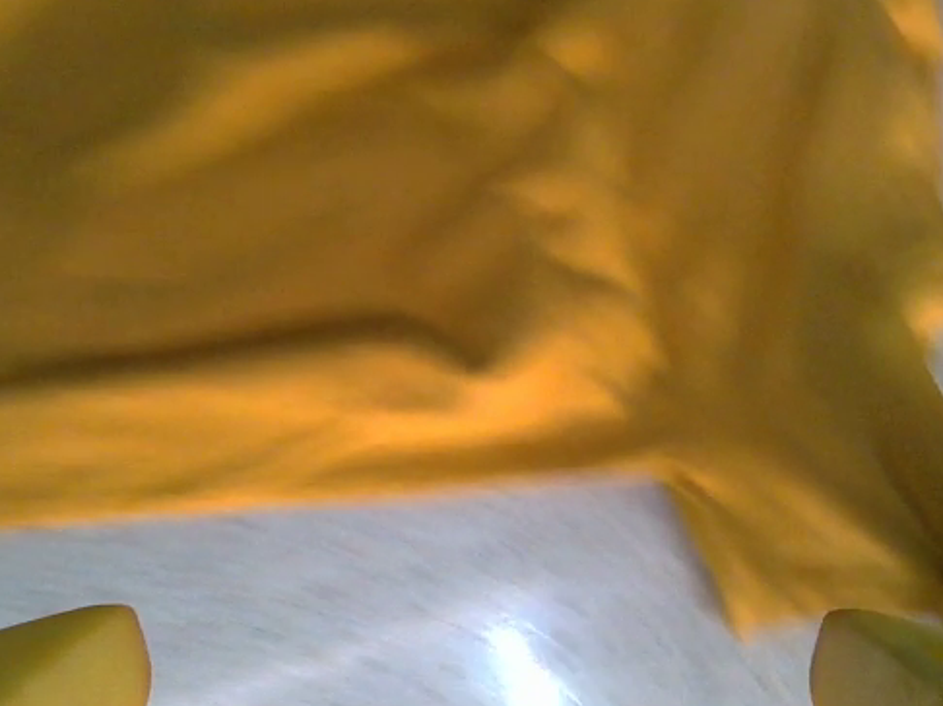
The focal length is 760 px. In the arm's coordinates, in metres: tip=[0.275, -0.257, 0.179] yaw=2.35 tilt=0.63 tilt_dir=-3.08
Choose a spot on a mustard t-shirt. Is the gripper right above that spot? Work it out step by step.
Mustard t-shirt: pixel (429, 200)
Where the gripper would land: (258, 471)
Gap right in the picture ≈ 0.057 m
Gap up in the picture ≈ 0.092 m
Picture right, in the arm's axes = (cos(yaw), sin(yaw)) = (cos(2.35), sin(2.35)) = (-0.703, 0.711)
Picture up, in the arm's axes = (-sin(yaw), cos(yaw)) = (-0.711, -0.703)
Move = gap right × picture right + gap up × picture up = 0.057 × (-0.703, 0.711) + 0.092 × (-0.711, -0.703) = (-0.105, -0.024) m
New position = tip + move = (0.275, -0.257) + (-0.105, -0.024) = (0.170, -0.281) m
Length of the move = √((-0.105)² + (-0.024)²) = 0.108 m
Lined up (within 0.02 m)? 0.108 ≥ 0.02, so no
